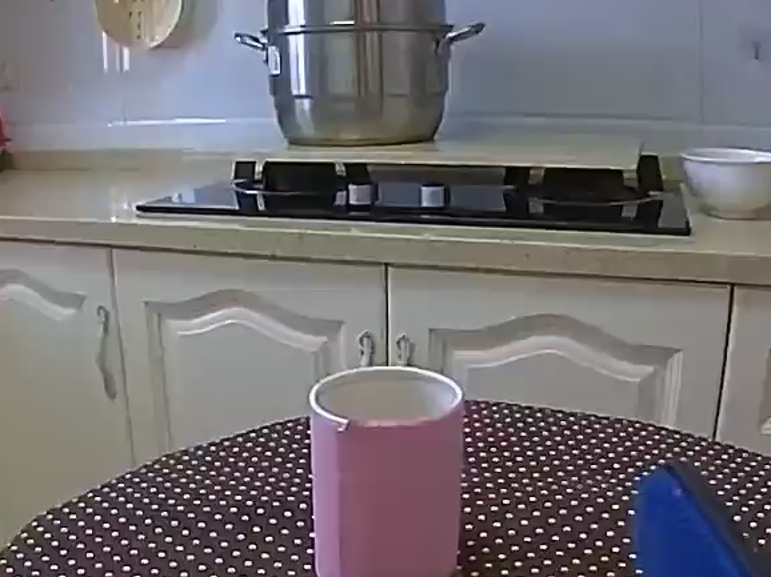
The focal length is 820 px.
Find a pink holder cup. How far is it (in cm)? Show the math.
Pixel: (386, 483)
Endpoints: (312, 486), (460, 486)
Apparent size = 460 - 312 = 148 px
Actual size ≈ 7.8 cm
Distance from the camera = focal length * actual size / apparent size = 820 * 7.8 / 148 = 43.2 cm
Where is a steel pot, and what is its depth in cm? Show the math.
Pixel: (356, 61)
Endpoints: (273, 106), (447, 19)
Apparent size = sqrt((447 - 273)^2 + (106 - 19)^2) = 195 px
Actual size ≈ 29.8 cm
Distance from the camera = focal length * actual size / apparent size = 820 * 29.8 / 195 = 125.3 cm
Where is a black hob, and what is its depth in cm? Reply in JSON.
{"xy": [423, 195], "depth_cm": 107.0}
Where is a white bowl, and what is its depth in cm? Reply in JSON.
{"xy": [730, 176], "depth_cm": 95.9}
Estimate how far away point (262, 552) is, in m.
0.470
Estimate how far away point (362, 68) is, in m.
1.184
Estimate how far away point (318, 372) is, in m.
1.059
